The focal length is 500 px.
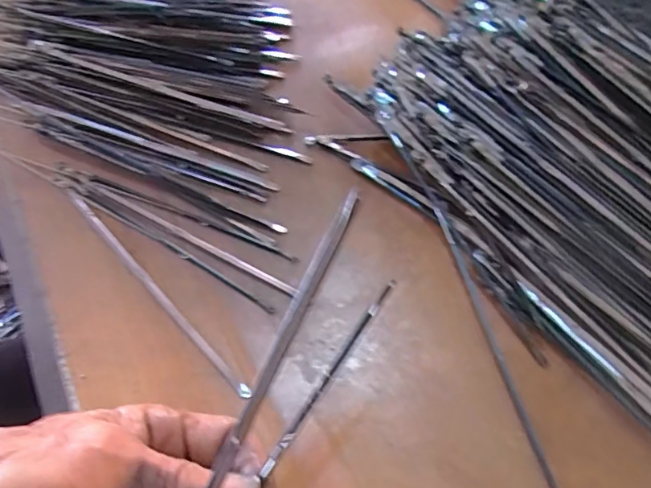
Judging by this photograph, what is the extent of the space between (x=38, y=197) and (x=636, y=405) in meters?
0.360

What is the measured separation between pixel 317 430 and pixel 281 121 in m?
0.199

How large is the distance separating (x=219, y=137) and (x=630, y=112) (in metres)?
0.251

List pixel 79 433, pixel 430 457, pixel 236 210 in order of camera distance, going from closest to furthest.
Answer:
pixel 79 433 → pixel 430 457 → pixel 236 210

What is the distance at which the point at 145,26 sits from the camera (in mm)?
374

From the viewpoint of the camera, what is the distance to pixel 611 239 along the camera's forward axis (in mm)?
275

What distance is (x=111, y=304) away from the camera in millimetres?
284

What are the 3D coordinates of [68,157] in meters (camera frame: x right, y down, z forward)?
(-0.169, -0.057, 0.329)

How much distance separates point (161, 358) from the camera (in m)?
0.270

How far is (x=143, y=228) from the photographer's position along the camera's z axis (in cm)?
30.6

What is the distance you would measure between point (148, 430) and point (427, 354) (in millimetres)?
145

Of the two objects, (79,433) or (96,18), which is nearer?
(79,433)

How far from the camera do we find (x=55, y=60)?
0.357 m

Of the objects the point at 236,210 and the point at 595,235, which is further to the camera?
the point at 236,210

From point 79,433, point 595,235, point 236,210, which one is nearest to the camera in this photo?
point 79,433

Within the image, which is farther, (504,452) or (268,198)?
(268,198)

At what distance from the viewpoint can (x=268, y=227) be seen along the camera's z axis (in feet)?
1.001

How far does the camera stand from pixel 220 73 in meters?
0.360

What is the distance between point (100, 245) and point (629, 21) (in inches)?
15.77

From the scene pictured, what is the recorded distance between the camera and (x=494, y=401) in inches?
10.30

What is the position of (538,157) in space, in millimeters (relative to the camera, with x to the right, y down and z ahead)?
(121, -49, 291)

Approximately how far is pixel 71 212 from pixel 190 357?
12.4cm

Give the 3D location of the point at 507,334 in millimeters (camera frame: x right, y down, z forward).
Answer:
(99, 49, 278)
